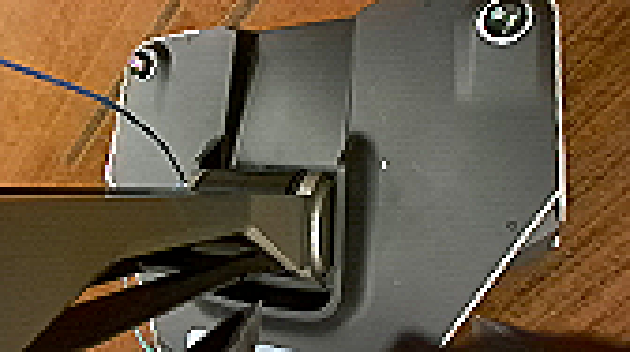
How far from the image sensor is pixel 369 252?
399 millimetres

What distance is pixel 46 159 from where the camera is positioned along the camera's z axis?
3.450ft

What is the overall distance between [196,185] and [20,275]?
10.64 inches

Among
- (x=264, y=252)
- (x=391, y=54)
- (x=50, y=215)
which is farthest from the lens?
(x=391, y=54)

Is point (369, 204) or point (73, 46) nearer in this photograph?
point (369, 204)

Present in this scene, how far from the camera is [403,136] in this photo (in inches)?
16.16

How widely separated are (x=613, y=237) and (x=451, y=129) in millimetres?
369

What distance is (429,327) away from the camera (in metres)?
0.376

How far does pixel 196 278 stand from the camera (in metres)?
0.231

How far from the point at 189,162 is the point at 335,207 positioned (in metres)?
0.252

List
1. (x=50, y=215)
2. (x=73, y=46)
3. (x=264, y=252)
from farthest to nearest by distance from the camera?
1. (x=73, y=46)
2. (x=264, y=252)
3. (x=50, y=215)

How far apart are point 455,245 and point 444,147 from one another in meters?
0.112

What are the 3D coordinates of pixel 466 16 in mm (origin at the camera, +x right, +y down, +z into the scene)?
(183, -191, 405)

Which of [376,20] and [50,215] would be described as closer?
[50,215]

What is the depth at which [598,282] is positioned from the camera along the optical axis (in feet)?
1.777

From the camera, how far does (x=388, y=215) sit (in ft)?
1.312

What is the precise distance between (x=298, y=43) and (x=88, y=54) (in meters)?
0.759

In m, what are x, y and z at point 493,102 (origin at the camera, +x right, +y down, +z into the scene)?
(0.204, -0.084, 0.387)

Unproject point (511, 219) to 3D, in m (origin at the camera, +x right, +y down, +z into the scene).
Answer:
(0.214, 0.047, 0.366)

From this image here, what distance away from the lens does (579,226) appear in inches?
21.99

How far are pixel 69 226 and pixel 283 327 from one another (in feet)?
1.038

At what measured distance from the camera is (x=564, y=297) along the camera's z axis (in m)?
0.557

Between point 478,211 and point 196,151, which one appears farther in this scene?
point 196,151
